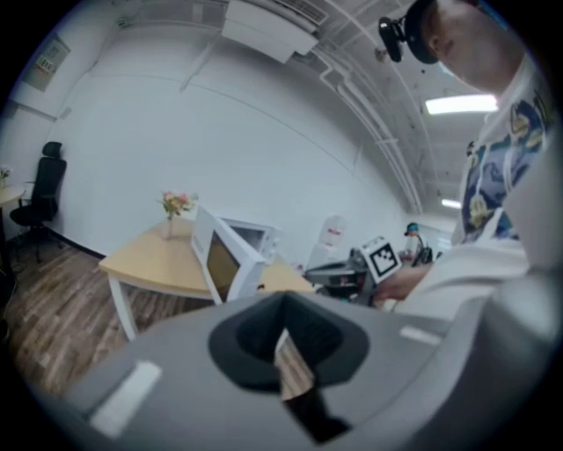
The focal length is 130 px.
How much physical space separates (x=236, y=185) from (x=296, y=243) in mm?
1070

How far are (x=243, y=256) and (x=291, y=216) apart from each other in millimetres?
1423

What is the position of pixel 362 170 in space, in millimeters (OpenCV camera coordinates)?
(1551, -1079, 2239)

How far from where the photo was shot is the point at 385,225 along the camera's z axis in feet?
10.51

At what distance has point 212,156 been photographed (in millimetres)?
1121

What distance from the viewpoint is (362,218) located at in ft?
8.25

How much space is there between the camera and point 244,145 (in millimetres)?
1242

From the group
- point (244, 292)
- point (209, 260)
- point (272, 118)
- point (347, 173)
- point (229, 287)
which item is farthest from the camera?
point (347, 173)

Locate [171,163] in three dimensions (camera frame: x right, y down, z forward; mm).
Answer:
(-1039, -586, 956)

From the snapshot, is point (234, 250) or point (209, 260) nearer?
point (234, 250)

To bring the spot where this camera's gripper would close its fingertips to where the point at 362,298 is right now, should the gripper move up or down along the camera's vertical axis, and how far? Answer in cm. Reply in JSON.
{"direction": "down", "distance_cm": 9.8}

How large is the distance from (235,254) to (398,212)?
5.16m

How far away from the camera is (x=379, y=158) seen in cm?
249.0

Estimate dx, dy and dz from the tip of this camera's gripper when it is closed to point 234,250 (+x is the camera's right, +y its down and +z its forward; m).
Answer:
(-0.131, 0.009, 0.211)

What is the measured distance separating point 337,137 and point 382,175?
1756 mm

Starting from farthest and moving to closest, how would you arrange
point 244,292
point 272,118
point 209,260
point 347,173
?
point 347,173
point 272,118
point 209,260
point 244,292

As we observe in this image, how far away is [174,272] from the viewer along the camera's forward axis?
42.1cm

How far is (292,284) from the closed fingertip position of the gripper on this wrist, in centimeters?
65.3

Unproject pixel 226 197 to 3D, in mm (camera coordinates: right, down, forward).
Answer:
(-575, -287, 1272)

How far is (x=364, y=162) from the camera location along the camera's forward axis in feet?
7.32

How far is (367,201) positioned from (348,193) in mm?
708

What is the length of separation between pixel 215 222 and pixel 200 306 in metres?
1.12

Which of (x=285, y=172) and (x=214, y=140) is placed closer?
(x=214, y=140)

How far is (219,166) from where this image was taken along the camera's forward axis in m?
1.18

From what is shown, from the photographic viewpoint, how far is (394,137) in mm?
1678

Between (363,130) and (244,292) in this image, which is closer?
(244,292)

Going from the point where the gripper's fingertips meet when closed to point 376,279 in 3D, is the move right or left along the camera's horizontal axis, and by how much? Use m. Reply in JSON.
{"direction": "right", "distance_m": 0.167}
